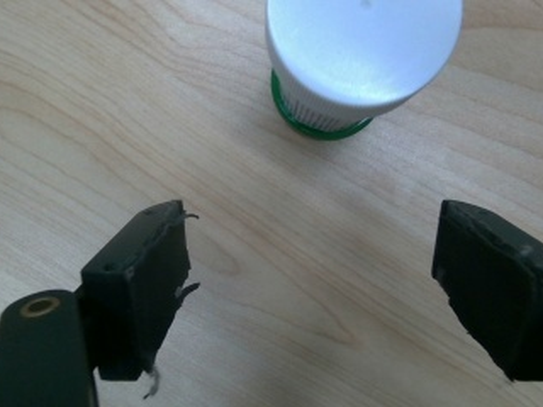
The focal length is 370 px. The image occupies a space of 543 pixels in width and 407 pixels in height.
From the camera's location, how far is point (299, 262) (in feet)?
0.427

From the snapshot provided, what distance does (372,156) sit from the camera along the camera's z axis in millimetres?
128

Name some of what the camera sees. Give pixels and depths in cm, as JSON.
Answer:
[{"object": "small white-capped bottle", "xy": [362, 60], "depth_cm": 7.2}]

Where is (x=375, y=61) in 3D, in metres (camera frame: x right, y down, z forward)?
(0.021, -0.028, 0.072)

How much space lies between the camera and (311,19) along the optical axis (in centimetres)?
7.1

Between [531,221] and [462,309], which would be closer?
[462,309]

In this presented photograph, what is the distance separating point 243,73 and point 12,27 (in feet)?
0.266

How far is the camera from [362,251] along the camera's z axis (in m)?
0.130

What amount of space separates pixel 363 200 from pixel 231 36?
0.073m

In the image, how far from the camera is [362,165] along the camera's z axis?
0.421 ft

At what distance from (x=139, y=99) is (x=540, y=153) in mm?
142

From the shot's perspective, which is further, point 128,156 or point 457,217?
point 128,156

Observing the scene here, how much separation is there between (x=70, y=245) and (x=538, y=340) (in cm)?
13.7

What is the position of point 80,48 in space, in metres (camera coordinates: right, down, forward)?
(-0.066, -0.054, 0.128)

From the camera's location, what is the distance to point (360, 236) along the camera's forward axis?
0.425 feet

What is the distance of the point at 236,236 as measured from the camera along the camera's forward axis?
130 millimetres

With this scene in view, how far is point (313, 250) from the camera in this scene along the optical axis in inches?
5.12
